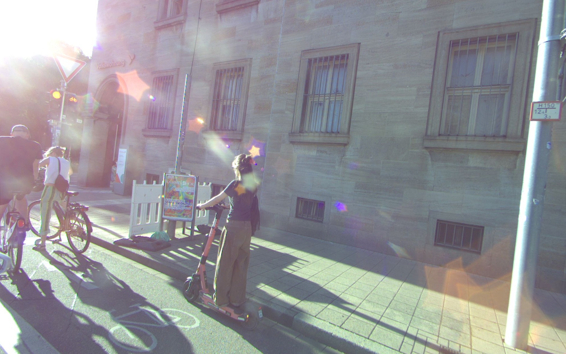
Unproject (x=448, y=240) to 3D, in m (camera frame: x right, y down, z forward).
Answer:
(3.44, 1.12, 6.08)

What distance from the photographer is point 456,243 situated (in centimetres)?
601

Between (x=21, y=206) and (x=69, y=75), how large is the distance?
5938 millimetres

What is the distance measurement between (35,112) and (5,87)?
11063 mm

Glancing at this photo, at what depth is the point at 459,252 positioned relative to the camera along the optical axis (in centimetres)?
578

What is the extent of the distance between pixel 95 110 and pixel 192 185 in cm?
1099

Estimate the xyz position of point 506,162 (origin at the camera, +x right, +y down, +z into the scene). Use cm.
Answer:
(420, -40, 550)

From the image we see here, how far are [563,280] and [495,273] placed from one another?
37.6 inches

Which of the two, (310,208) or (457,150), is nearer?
(457,150)

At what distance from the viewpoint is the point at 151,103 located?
11.3 m

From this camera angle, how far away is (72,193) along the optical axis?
15.5 feet

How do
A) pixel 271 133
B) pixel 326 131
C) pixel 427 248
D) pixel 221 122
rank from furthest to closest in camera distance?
pixel 221 122
pixel 271 133
pixel 326 131
pixel 427 248

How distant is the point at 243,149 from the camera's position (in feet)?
29.0

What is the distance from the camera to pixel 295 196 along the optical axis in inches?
308

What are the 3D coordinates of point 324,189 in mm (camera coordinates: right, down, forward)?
(1027, 103, 7382)

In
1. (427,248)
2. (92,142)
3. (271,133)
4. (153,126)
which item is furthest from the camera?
(92,142)

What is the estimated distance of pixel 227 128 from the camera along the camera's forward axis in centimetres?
915

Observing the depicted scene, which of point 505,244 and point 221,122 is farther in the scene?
point 221,122

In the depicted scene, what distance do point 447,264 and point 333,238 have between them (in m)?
2.49

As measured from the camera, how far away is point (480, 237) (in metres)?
5.76

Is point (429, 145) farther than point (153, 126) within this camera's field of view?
No

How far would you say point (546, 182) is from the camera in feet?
9.99

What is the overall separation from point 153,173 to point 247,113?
4.73m
